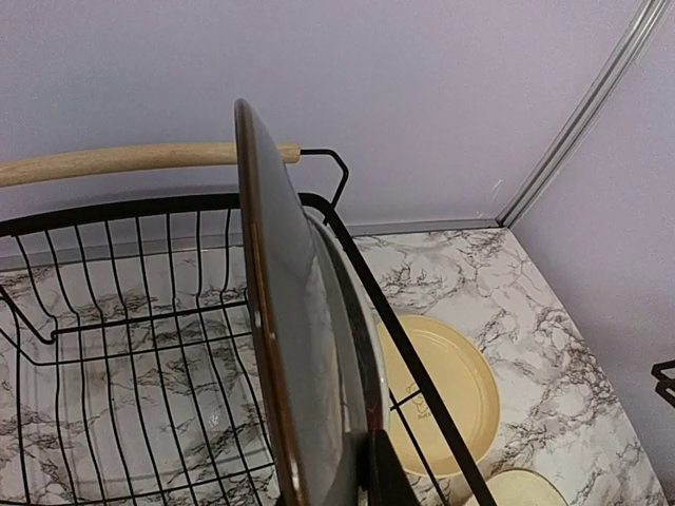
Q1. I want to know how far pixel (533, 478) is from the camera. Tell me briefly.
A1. It's 0.328 metres away.

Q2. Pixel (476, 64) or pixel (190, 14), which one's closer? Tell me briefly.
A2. The closer one is pixel (190, 14).

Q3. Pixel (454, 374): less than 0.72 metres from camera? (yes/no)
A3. Yes

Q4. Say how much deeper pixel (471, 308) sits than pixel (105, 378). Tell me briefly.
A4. Depth difference is 0.227 metres.

